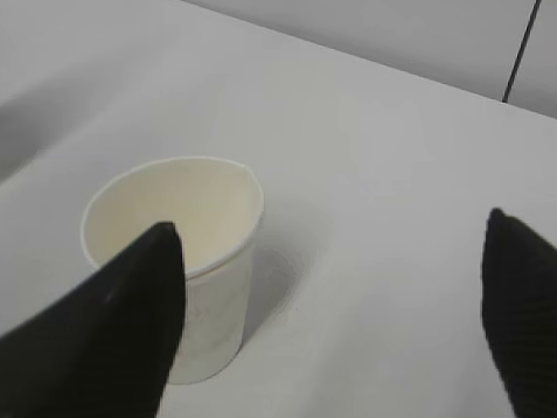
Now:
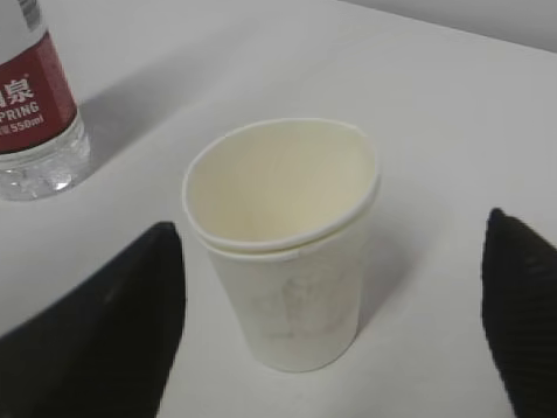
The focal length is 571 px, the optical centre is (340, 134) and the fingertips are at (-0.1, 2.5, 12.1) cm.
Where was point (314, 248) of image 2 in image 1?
[205, 279]
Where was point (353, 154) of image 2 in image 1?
[241, 191]
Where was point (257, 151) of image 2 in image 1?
[153, 187]
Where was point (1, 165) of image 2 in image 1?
out of view
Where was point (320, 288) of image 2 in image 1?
[208, 312]
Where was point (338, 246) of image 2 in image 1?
[225, 276]
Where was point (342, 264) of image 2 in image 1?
[229, 290]
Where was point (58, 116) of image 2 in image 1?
out of view
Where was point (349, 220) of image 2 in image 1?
[237, 252]
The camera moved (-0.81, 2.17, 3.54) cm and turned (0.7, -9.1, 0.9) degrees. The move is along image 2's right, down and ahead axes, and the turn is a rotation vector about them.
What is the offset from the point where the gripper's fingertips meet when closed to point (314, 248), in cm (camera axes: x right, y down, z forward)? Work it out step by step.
Same point in image 1: (205, 279)
Lens distortion: small
Corrected for the turn = (205, 279) rotated by (-0.7, 9.1, -0.9) degrees = (300, 284)
Shift in y = 284 - 248 = 36 px
Pixels from centre = 284 - 134 = 150 px
Depth = (focal length * move down - pixels from centre * move ahead) / shift = (571 * 2.17 - 150 * 3.54) / 36 = (1239.07 - 531) / 36 = 708.07 / 36 = 19.7 cm
Right of the camera = (x - centre x) * depth / focal length = (314 - 340) * 19.7 / 571 = -0.9 cm
Down from the camera = (y - centre y) * depth / focal length = (248 - 134) * 19.7 / 571 = 3.9 cm
Offset = (right, down, depth) - fingertips = (-0.9, 3.9, 19.7) - (-0.1, 2.5, 12.1) = (-0.8, 1.4, 7.6) cm
Would closing now pinch that exact spot? no
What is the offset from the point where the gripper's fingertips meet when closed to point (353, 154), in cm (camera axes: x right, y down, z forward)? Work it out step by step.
Same point in image 1: (241, 191)
Lens distortion: small
Corrected for the turn = (241, 191) rotated by (-0.7, 9.1, -0.9) degrees = (334, 198)
Shift in y = 198 - 154 = 44 px
Pixels from centre = 198 - 134 = 64 px
Depth = (focal length * move down - pixels from centre * move ahead) / shift = (571 * 2.17 - 64 * 3.54) / 44 = (1239.07 - 226.56) / 44 = 1012.51 / 44 = 23.0 cm
Right of the camera = (x - centre x) * depth / focal length = (353 - 340) * 23.0 / 571 = 0.5 cm
Down from the camera = (y - centre y) * depth / focal length = (154 - 134) * 23.0 / 571 = 0.8 cm
Offset = (right, down, depth) - fingertips = (0.5, 0.8, 23.0) - (-0.1, 2.5, 12.1) = (0.6, -1.7, 10.9) cm
Would closing now pinch that exact spot? no
